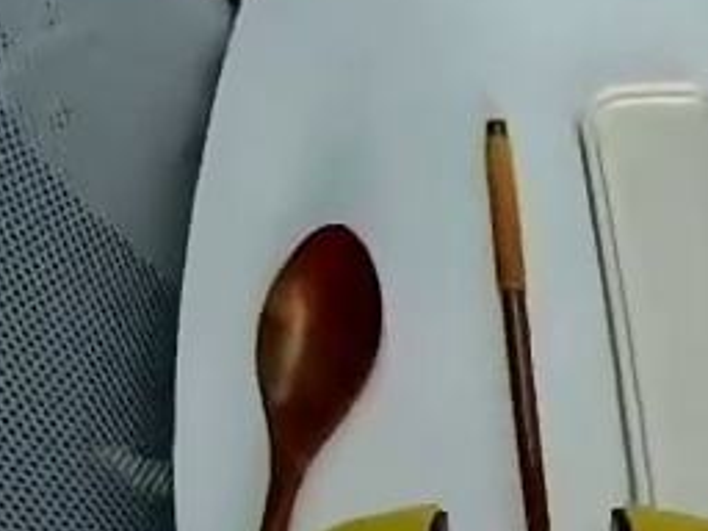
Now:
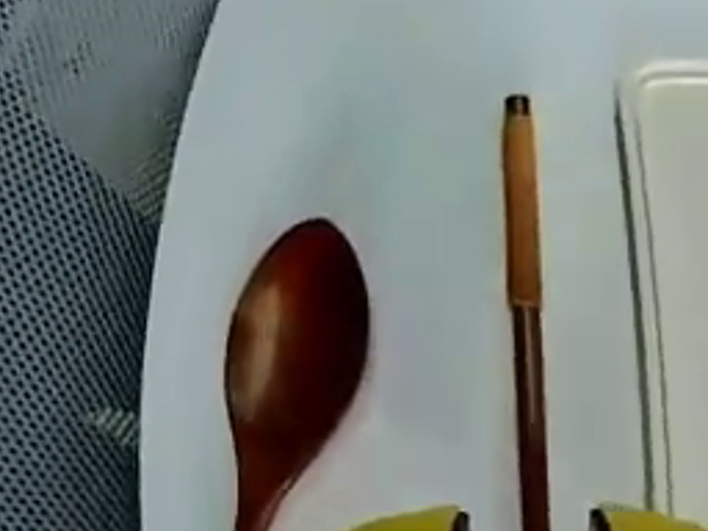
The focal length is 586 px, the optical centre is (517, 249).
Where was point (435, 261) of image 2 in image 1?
[432, 264]
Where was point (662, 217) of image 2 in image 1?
[623, 219]
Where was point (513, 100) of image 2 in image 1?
[492, 124]
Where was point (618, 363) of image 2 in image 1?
[593, 341]
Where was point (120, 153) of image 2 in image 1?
[140, 181]
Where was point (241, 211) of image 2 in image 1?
[258, 229]
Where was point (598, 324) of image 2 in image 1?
[574, 310]
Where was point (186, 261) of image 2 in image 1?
[208, 274]
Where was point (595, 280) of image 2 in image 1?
[570, 274]
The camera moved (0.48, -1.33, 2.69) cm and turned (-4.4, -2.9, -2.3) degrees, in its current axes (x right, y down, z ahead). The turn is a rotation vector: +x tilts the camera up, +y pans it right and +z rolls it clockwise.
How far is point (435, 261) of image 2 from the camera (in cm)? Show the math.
Same point in image 1: (432, 264)
Lens distortion: small
With the camera's turn undone = (432, 264) rotated by (4.4, 2.9, 2.3) degrees = (462, 216)
Shift in y = 216 − 261 = -45 px
Pixels from centre = 216 − 249 = -33 px
Depth = (focal length × move down − pixels from centre × move ahead) ÷ shift = (586 × (-1.33) − (-33) × 2.69) ÷ (-45) = (-779.38 − (-88.77)) ÷ (-45) = -690.61 ÷ (-45) = 15.3 cm
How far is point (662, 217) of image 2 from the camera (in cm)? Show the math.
Same point in image 1: (623, 219)
Lens distortion: small
With the camera's turn undone = (623, 219) rotated by (4.4, 2.9, 2.3) degrees = (657, 178)
Shift in y = 178 − 217 = -39 px
Pixels from centre = 178 − 249 = -71 px
Depth = (focal length × move down − pixels from centre × move ahead) ÷ shift = (586 × (-1.33) − (-71) × 2.69) ÷ (-39) = (-779.38 − (-190.99)) ÷ (-39) = -588.39 ÷ (-39) = 15.1 cm
